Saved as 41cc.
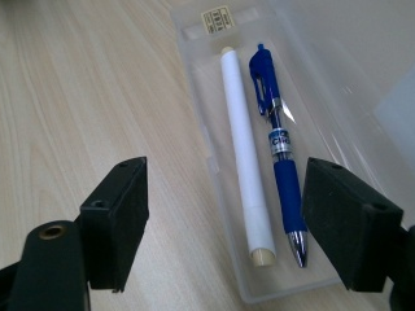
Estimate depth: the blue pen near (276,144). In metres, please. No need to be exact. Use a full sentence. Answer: The blue pen near (276,144) is at a depth of 0.16 meters.
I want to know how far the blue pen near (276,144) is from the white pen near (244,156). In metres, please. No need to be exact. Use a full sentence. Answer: The segment joining the blue pen near (276,144) and the white pen near (244,156) has a length of 0.02 meters.
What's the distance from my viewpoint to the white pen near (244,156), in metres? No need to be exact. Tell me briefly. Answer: The depth of the white pen near (244,156) is 0.16 meters.
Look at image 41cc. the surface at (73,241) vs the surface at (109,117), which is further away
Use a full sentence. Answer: When the surface at (73,241) and the surface at (109,117) are compared by camera distance, the farther is the surface at (109,117).
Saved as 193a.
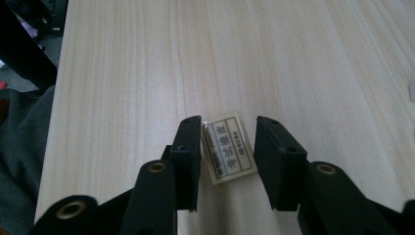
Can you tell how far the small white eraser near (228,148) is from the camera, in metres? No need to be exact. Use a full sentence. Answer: In camera coordinates, the small white eraser near (228,148) has a depth of 0.10 meters.
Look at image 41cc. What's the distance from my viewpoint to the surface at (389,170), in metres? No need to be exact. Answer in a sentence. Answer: The camera's distance to the surface at (389,170) comes out to 0.15 meters.
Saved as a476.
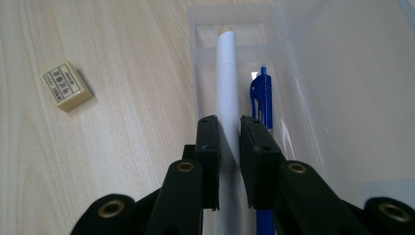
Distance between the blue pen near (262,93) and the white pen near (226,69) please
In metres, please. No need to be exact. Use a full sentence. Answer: A string stretched from the blue pen near (262,93) to the white pen near (226,69) would measure 0.07 meters.
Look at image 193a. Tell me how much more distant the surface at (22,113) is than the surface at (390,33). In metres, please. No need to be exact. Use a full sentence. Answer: The distance from the camera to the surface at (22,113) exceeds that to the surface at (390,33) by 0.10 meters.
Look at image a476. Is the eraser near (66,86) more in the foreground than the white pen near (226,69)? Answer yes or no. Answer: No
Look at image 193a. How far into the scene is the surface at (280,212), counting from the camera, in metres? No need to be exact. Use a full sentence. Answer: The distance between the lens and the surface at (280,212) is 0.10 meters.
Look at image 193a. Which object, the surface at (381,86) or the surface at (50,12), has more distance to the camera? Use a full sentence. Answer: Ranking the surface at (381,86) and the surface at (50,12) by depth, the farther comes out as the surface at (50,12).
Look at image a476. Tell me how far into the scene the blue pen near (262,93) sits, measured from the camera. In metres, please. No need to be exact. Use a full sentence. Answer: Seen from the camera, the blue pen near (262,93) lies at a depth of 0.16 meters.
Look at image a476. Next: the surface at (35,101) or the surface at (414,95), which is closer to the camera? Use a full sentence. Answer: In the comparison between the surface at (35,101) and the surface at (414,95), the closer to the camera is the surface at (414,95).
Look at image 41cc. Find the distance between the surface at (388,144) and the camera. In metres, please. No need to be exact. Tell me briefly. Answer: The depth at the surface at (388,144) is 0.16 meters.
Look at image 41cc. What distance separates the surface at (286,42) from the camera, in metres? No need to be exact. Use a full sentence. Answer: In camera coordinates, the surface at (286,42) has a depth of 0.21 meters.
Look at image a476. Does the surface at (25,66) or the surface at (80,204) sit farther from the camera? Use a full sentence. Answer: As for the surface at (25,66) and the surface at (80,204), the farther away is the surface at (25,66).
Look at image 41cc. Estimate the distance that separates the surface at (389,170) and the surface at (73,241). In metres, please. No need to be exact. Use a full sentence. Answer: The distance from the surface at (389,170) to the surface at (73,241) is 0.16 meters.
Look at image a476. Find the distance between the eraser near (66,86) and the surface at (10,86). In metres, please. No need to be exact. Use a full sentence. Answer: The distance from the eraser near (66,86) to the surface at (10,86) is 0.05 meters.
